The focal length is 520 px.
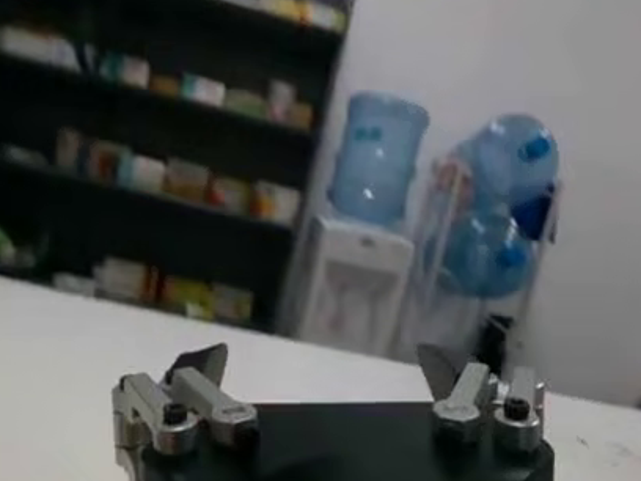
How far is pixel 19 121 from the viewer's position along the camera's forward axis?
1733mm

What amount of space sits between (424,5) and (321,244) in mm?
977

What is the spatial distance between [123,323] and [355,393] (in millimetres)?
293

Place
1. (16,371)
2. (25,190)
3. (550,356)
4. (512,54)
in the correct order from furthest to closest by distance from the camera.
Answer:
(550,356)
(512,54)
(25,190)
(16,371)

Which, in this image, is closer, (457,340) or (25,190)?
(25,190)

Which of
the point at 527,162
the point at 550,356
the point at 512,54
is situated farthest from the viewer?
the point at 550,356

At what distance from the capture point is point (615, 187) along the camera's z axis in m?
2.069

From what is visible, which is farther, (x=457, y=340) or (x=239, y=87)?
(x=457, y=340)

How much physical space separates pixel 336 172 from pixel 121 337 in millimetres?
1173

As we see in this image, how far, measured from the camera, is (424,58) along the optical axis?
1.891m

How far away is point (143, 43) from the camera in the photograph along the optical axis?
1.721 metres

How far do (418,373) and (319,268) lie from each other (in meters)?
0.864

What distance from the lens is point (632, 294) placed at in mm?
2153

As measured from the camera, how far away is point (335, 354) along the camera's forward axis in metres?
0.704

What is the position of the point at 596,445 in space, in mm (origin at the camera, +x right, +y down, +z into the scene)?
(325, 241, 622)

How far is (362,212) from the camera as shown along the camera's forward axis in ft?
5.442

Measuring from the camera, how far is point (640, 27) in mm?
1981

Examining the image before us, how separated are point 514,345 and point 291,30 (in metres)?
1.255

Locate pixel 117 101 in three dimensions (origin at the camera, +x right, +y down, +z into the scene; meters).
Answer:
(-0.708, -0.483, 1.767)

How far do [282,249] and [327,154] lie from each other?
0.379 m

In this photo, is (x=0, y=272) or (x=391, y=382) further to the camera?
(x=0, y=272)

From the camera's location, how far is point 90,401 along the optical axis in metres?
0.436

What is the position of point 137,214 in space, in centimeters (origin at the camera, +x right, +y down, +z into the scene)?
(-65.1, -9.2, 181.3)
